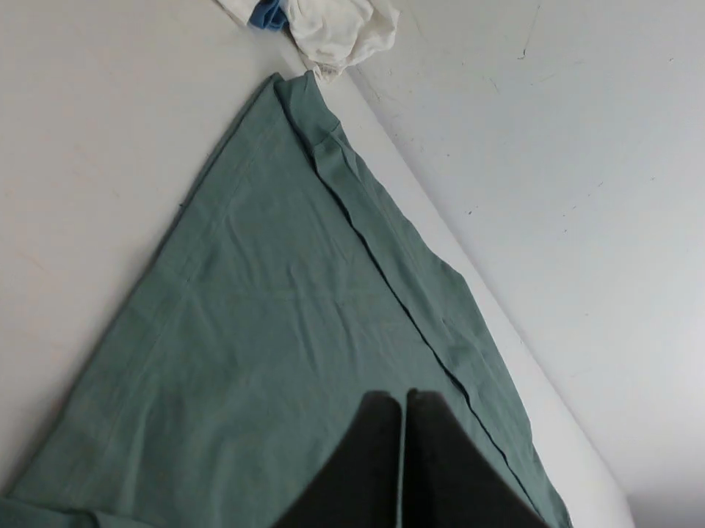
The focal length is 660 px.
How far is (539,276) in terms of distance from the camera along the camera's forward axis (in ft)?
2.967

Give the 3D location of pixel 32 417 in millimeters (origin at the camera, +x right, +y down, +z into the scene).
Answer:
(-113, 55, 244)

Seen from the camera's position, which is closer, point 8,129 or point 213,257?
point 8,129

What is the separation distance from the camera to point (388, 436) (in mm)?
97

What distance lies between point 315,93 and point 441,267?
0.252 m

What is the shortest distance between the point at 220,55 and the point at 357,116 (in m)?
0.227

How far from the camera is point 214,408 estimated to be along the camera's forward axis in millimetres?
325

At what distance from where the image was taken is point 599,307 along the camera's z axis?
0.922 m

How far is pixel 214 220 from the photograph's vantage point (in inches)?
15.36

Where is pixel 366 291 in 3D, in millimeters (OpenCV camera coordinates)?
(12, 22, 533)

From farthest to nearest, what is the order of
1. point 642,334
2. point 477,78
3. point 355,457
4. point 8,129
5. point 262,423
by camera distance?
point 642,334
point 477,78
point 262,423
point 8,129
point 355,457

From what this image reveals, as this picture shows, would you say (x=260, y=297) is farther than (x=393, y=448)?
Yes

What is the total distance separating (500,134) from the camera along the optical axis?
785mm

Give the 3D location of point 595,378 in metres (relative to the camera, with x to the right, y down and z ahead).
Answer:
(0.377, 0.178, 1.007)

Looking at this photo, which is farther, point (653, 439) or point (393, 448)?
point (653, 439)

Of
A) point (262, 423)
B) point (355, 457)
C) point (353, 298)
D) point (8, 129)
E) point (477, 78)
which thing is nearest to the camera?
point (355, 457)

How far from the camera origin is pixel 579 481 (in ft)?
2.988

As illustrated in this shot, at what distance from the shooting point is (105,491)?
25.5 centimetres

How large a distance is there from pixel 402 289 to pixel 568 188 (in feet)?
1.100

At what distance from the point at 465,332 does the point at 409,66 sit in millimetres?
306

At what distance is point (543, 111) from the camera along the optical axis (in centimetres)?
76.1

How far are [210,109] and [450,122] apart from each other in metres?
0.404

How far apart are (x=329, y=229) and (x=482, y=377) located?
0.261 metres
